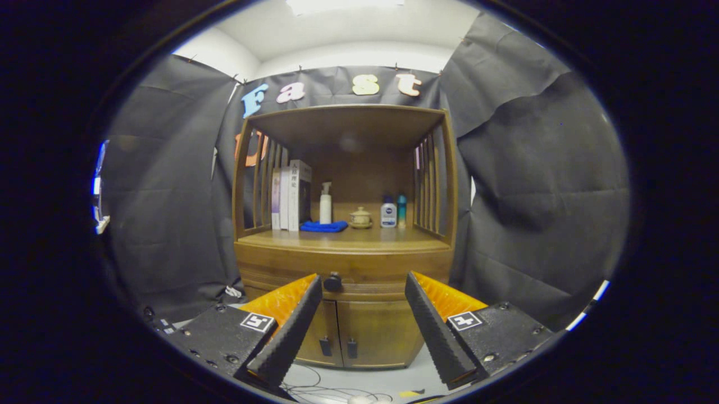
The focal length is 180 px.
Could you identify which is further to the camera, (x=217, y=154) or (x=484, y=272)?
(x=217, y=154)

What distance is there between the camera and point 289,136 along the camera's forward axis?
550 mm

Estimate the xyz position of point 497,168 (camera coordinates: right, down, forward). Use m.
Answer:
(0.645, -0.203, 0.679)

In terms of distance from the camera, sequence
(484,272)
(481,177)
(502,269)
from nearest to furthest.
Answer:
(502,269) → (484,272) → (481,177)

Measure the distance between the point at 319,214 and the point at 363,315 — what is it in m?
0.479

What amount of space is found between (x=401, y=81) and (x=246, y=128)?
117.4 cm

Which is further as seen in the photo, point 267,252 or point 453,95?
point 453,95

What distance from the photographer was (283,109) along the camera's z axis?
1008mm

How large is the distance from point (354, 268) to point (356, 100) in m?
1.188

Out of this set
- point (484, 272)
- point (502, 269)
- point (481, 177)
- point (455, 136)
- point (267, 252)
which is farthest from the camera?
point (455, 136)

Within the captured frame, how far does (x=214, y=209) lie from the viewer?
898mm

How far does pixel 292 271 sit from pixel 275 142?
0.520 metres

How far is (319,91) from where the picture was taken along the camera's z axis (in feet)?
3.408

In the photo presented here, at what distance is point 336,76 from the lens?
1044 mm

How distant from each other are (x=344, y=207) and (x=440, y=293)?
25.18 inches

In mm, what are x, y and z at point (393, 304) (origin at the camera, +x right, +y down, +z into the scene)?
(70, 279, 372)

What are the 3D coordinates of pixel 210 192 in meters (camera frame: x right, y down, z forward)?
(-1.026, -0.096, 0.870)

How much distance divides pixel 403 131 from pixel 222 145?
1.210 metres

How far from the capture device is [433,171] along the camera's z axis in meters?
0.514

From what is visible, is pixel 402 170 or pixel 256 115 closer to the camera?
pixel 256 115

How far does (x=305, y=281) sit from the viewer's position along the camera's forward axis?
0.418ft

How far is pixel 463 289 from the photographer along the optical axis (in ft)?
2.831

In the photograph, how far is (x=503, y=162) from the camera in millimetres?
631
